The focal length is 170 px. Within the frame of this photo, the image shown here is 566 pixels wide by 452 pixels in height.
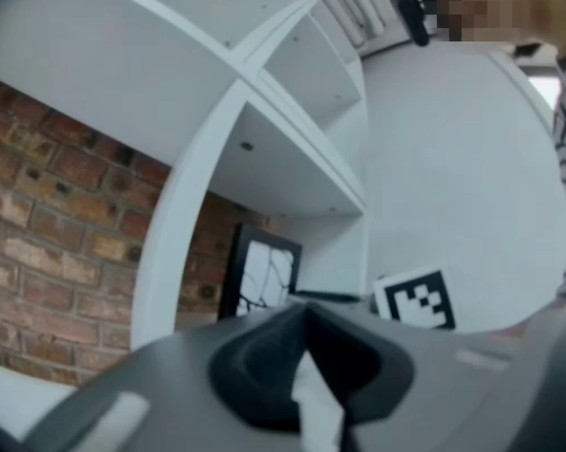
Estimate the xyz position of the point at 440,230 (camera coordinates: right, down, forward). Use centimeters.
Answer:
(51.8, 2.0, 42.2)

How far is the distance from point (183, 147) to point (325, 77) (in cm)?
37.3

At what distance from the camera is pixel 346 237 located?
0.964ft

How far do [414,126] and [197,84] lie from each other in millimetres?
867

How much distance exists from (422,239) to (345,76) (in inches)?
21.62

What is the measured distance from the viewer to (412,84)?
1.963 feet

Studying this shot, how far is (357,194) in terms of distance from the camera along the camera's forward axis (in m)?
0.260

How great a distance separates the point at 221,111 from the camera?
0.100 meters

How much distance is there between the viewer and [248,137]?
15.5 cm

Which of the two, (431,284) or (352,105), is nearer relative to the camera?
(431,284)

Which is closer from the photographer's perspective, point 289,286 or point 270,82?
point 270,82

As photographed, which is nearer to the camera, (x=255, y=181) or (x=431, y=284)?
(x=431, y=284)

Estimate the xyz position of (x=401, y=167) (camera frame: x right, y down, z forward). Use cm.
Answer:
(48.1, -24.0, 57.0)

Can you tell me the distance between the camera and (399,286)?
11.8cm

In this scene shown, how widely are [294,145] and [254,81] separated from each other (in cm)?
6.9

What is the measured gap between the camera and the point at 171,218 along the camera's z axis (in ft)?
0.268

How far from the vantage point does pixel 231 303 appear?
0.541 feet
